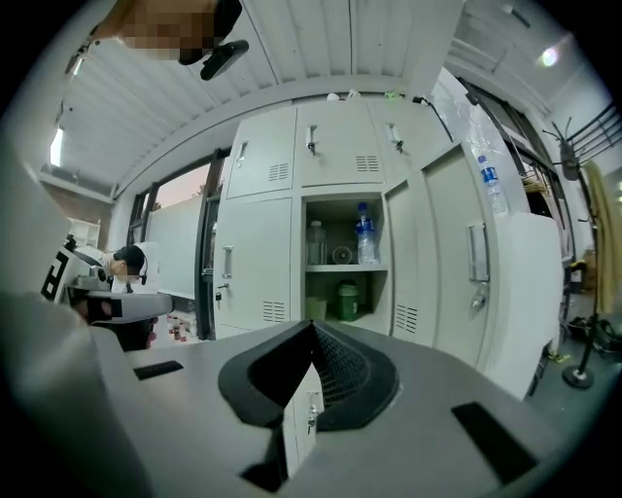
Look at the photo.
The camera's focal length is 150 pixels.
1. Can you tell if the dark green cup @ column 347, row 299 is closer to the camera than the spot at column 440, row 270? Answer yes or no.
no
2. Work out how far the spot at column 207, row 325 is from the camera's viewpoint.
around 48.6 inches
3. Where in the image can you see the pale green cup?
column 316, row 308
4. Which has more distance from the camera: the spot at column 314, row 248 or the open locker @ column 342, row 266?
the spot at column 314, row 248
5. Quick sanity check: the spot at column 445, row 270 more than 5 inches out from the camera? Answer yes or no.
yes
